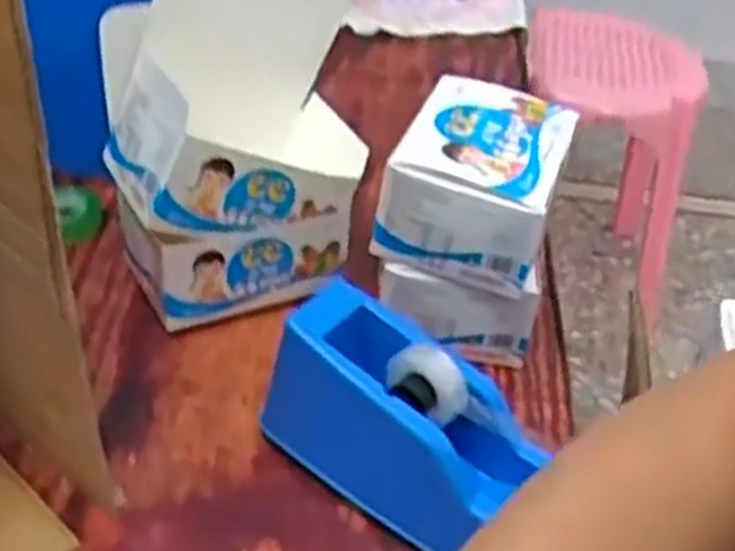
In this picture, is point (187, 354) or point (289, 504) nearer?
point (289, 504)

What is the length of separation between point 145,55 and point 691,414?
1.553ft

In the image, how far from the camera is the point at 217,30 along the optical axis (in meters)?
0.74

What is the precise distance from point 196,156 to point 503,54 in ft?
2.14

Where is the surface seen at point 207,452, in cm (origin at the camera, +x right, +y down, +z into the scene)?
(-10.1, 11.2, 64.1)

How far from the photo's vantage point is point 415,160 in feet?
2.13

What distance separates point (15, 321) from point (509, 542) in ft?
0.91

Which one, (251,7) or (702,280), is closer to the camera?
(251,7)

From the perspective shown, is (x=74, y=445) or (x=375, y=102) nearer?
(x=74, y=445)

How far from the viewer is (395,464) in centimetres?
58.2

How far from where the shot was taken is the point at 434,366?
58.6 centimetres

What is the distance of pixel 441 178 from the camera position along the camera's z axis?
0.64 meters

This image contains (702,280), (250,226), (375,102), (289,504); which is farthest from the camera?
(702,280)

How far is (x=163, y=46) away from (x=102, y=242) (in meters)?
0.17

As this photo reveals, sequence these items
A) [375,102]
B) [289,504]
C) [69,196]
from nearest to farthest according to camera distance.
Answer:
[289,504]
[69,196]
[375,102]

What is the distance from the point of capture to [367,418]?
58.5 centimetres

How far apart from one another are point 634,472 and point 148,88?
0.45 m

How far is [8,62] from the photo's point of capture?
15.64 inches

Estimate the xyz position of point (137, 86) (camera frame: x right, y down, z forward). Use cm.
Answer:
(-16.1, -13.2, 70.3)

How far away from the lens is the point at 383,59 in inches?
45.92

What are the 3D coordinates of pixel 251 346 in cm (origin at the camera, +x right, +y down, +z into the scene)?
(-8.4, 5.1, 73.7)

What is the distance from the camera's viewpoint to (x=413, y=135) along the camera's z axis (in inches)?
26.38

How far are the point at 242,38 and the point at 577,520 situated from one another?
1.575 feet
